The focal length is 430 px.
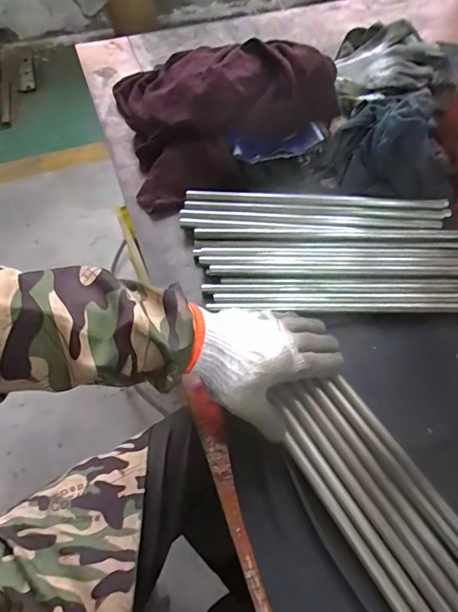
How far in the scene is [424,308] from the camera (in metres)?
0.527

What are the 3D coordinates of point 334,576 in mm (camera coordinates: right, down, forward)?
(93, 236, 385)

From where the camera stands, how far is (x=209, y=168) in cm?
61.1

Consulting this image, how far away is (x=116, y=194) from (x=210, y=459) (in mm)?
1316

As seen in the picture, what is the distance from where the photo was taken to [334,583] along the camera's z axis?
0.383 metres

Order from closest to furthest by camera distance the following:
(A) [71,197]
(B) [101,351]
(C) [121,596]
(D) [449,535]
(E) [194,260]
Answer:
(B) [101,351] < (D) [449,535] < (C) [121,596] < (E) [194,260] < (A) [71,197]

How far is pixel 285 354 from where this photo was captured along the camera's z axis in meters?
0.415

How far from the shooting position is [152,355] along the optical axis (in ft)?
1.194

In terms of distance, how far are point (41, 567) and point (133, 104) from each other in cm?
64.5

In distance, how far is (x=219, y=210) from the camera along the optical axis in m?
0.591

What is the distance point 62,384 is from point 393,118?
0.492m

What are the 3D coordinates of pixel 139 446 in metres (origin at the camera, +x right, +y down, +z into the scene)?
(-0.125, 0.196, 0.619)

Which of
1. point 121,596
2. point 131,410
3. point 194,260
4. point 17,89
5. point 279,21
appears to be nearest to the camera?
point 121,596

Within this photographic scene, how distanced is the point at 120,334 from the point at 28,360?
67 mm

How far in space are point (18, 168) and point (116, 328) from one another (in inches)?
59.06

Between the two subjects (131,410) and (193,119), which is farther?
(131,410)

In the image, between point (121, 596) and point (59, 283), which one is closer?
point (59, 283)

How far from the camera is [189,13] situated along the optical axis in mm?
2248

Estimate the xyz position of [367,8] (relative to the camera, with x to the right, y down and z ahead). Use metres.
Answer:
(0.323, -0.695, 0.972)

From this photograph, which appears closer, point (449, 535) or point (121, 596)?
point (449, 535)

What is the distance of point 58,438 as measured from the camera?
1152mm

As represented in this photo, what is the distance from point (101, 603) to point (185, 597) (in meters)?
0.550

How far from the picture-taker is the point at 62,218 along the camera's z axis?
5.226 ft
